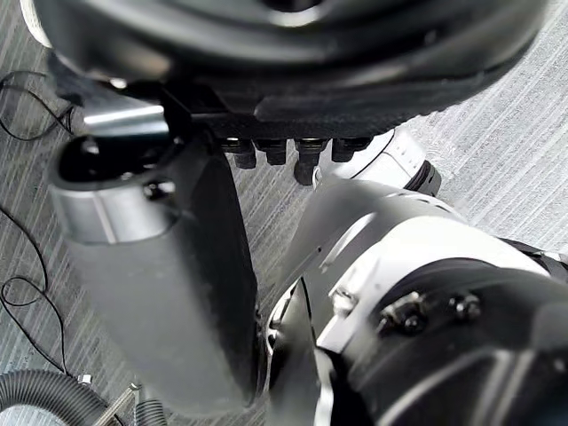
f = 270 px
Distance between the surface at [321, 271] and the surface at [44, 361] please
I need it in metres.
About 1.163 metres.
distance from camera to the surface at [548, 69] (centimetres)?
About 50.4 centimetres.
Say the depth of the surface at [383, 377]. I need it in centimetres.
About 7.7 centimetres.
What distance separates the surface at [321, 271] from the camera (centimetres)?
About 15.1 centimetres.
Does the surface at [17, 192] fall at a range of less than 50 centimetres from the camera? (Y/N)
N.
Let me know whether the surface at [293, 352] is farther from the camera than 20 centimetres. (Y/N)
N.
